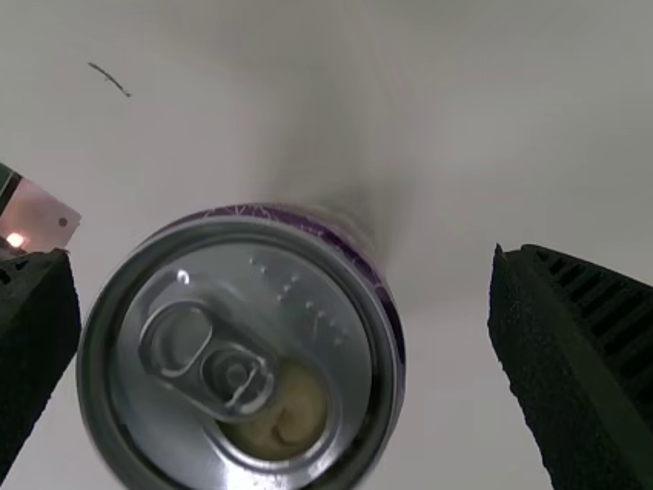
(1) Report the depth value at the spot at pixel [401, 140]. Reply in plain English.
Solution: From the lens, the spot at pixel [401, 140] is about 25.0 cm away.
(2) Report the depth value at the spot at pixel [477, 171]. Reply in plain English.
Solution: From the lens, the spot at pixel [477, 171] is about 24.9 cm away.
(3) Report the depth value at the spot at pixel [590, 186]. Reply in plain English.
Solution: From the lens, the spot at pixel [590, 186] is about 24.7 cm away.
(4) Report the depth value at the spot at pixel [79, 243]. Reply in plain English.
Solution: From the lens, the spot at pixel [79, 243] is about 26.1 cm away.
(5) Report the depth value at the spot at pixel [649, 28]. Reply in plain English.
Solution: From the lens, the spot at pixel [649, 28] is about 24.2 cm away.
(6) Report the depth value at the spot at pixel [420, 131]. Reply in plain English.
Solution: From the lens, the spot at pixel [420, 131] is about 24.9 cm away.
